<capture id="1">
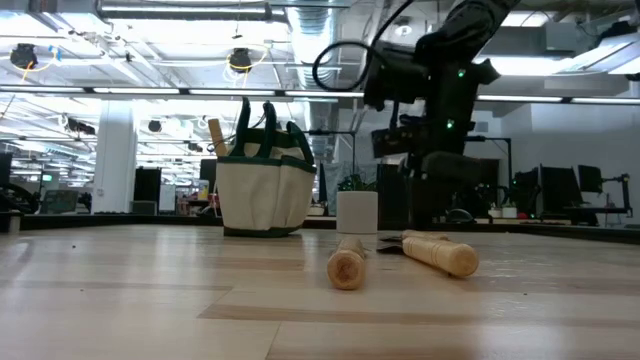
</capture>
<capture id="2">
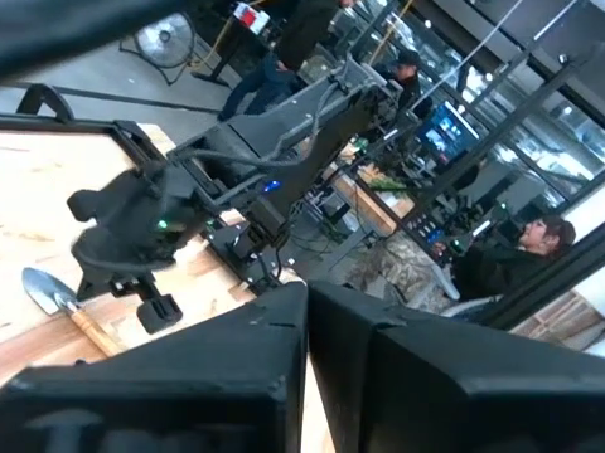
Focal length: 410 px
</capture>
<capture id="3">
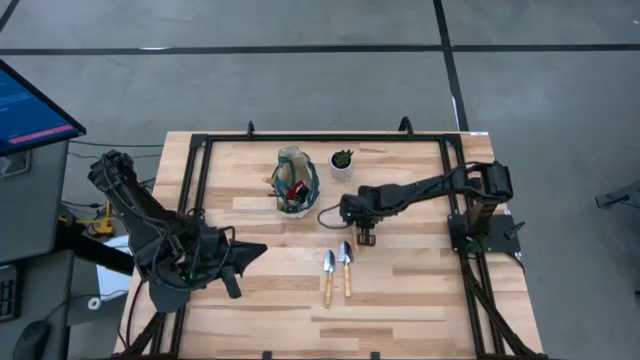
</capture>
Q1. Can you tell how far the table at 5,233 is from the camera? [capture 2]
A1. 472 mm.

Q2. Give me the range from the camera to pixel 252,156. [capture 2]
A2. 402 mm.

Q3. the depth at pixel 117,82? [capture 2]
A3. 3118 mm.

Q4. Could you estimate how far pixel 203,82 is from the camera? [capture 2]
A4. 4588 mm.

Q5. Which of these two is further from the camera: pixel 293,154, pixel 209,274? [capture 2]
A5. Pixel 209,274.

